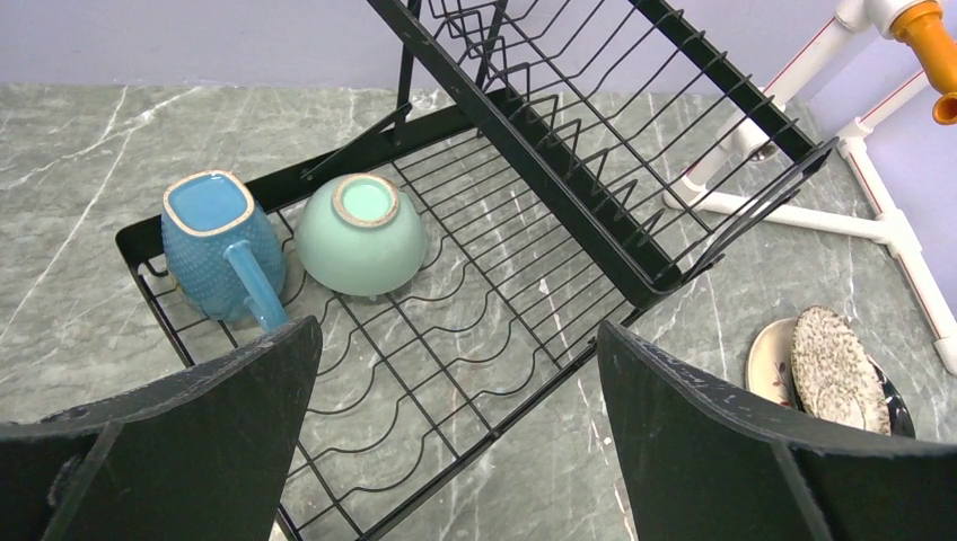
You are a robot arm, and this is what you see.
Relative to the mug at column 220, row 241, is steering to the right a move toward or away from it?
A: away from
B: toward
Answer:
A
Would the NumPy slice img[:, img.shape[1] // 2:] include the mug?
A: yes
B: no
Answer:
B
